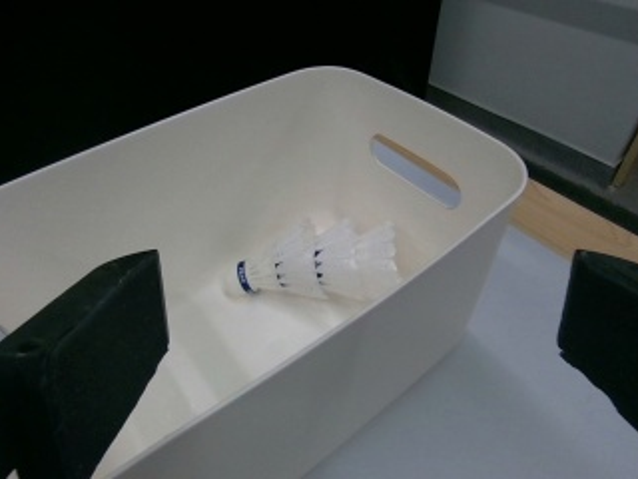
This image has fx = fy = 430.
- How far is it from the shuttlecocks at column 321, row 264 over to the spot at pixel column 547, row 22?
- 1.28m
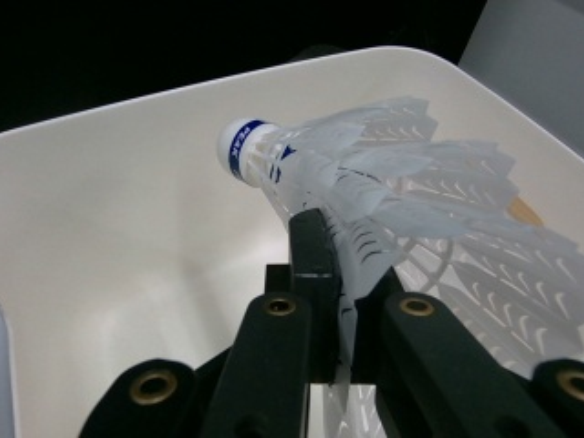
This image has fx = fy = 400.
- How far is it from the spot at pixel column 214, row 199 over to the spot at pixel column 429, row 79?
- 0.15m
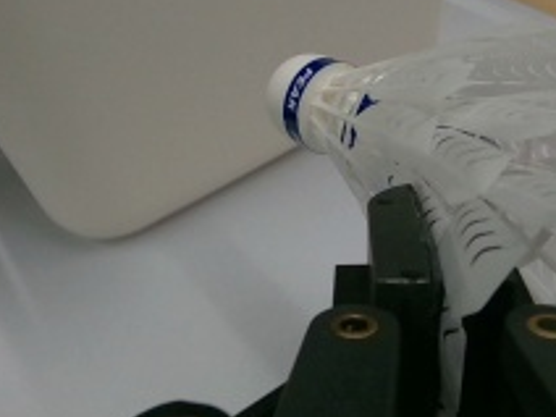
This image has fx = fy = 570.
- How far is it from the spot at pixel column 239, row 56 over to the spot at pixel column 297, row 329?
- 0.12m
